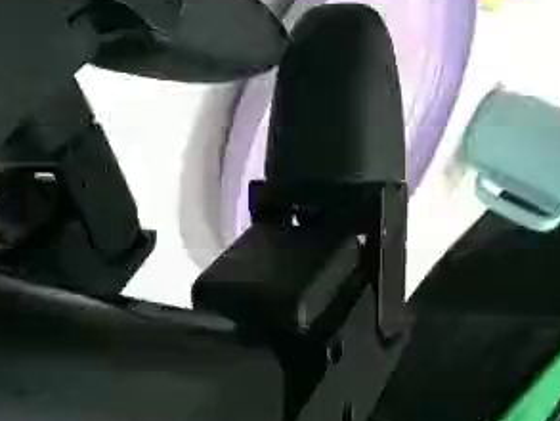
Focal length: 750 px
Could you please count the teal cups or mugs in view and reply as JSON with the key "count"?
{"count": 1}

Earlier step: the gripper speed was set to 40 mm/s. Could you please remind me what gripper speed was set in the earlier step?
40 mm/s

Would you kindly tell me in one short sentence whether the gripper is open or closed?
The gripper looks open.

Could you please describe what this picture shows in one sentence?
A black robotic gripper is seen up close over a white surface, with a round purple plate-like object behind it, a teal mug to the right and a bit of bright green in the lower right corner.

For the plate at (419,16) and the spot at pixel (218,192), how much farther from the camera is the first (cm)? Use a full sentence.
From the camera, the plate at (419,16) is more distant than the spot at pixel (218,192) by 6.6 centimetres.

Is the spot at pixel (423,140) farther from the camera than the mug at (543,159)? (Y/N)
N

